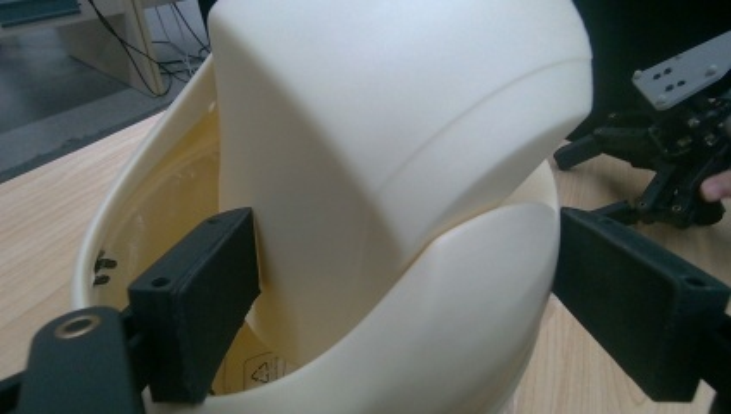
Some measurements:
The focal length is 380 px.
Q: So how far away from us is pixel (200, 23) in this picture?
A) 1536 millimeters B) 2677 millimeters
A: A
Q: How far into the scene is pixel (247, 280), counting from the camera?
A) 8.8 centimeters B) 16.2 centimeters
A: A
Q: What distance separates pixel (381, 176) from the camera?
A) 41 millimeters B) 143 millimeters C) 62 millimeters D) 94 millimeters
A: C
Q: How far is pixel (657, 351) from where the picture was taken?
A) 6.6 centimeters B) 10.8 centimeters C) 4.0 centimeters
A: A
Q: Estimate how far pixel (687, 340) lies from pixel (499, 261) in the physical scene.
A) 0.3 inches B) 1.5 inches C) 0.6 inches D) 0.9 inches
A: B
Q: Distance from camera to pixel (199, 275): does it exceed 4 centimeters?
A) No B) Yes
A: B
